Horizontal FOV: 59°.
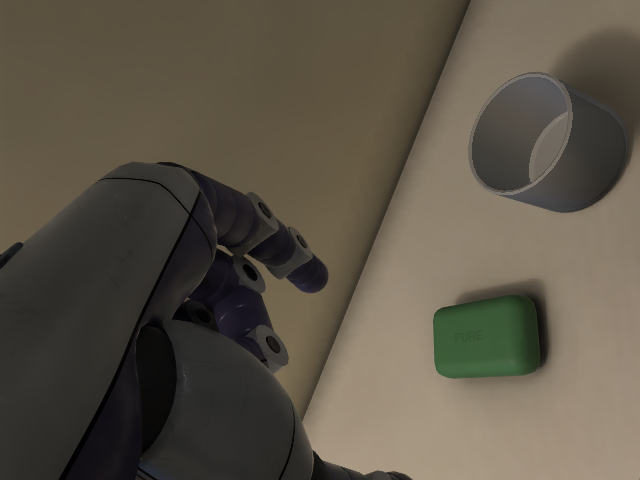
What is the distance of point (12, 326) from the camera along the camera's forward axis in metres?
0.079

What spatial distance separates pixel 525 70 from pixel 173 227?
1.279ft

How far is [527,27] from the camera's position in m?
0.441

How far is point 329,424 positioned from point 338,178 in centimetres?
24.7

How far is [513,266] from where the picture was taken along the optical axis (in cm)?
41.1

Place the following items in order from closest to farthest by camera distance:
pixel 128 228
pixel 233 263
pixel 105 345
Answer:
pixel 105 345 < pixel 128 228 < pixel 233 263

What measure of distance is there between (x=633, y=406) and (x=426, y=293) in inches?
7.47

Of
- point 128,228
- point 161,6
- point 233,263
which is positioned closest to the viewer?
point 128,228

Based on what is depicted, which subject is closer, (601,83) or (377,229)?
(601,83)

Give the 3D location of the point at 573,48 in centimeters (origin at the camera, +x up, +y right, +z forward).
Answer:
(13.6, 17.9, 40.1)

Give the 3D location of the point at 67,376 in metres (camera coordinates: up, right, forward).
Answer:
(-0.019, -0.035, 0.078)

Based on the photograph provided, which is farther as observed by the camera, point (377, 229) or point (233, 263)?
point (377, 229)

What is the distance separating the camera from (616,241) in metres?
0.349

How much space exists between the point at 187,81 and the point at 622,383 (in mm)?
357

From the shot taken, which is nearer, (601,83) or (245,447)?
(245,447)

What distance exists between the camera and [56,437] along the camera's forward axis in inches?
2.86

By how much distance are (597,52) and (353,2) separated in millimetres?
190

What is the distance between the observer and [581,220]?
371 millimetres

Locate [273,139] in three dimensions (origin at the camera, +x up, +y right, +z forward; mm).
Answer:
(85, -39, 476)

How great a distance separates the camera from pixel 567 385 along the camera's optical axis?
1.178ft

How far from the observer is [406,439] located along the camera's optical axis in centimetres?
47.2

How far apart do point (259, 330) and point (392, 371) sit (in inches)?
13.99

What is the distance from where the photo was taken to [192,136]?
1.464 feet
